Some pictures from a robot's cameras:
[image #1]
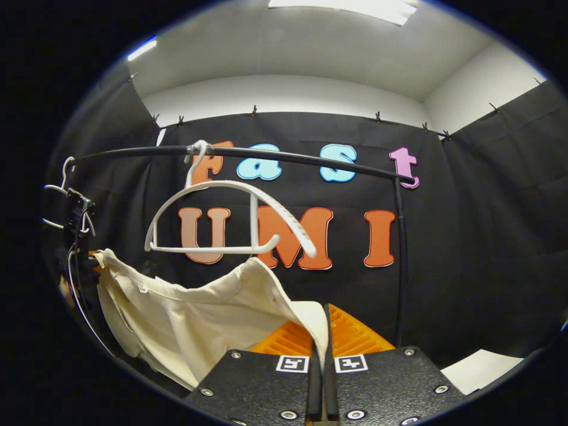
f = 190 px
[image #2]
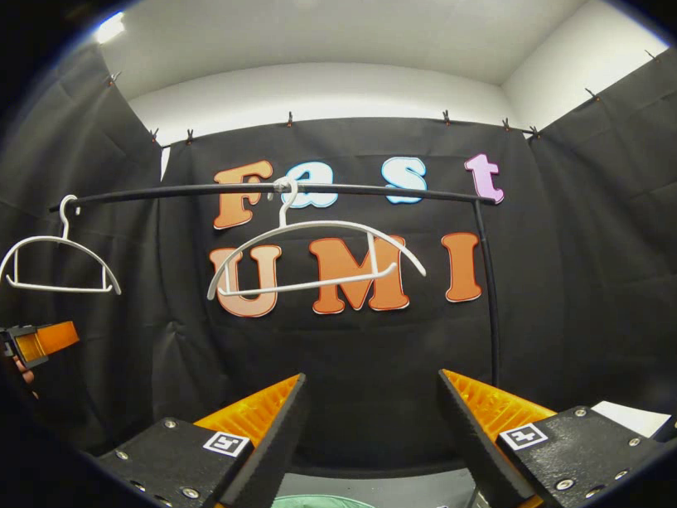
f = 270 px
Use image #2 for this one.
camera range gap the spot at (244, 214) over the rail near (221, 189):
68.1 cm
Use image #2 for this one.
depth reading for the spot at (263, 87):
172.7 cm
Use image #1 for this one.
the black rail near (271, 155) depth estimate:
31.5 cm
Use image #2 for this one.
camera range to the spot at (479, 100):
170.6 cm
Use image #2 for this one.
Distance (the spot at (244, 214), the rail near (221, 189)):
71.6 cm
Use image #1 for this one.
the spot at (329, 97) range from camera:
149.8 cm
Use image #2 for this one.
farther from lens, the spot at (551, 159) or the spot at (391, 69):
the spot at (391, 69)
